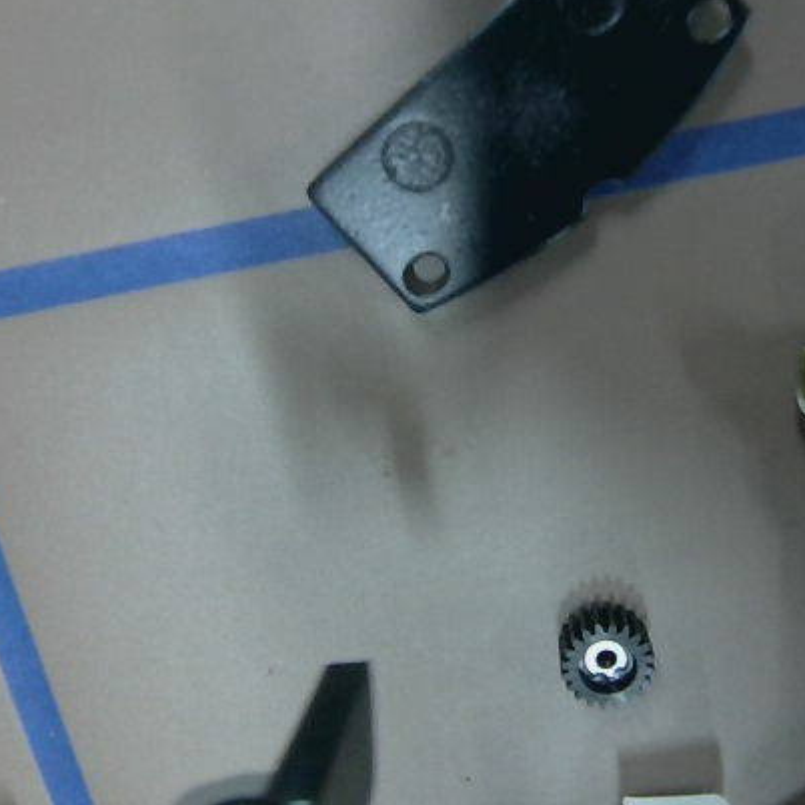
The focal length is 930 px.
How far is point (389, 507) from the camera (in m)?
0.207
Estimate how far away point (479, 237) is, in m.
0.182
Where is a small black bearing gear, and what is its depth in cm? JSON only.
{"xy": [607, 651], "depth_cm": 21.3}
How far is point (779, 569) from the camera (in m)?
0.210
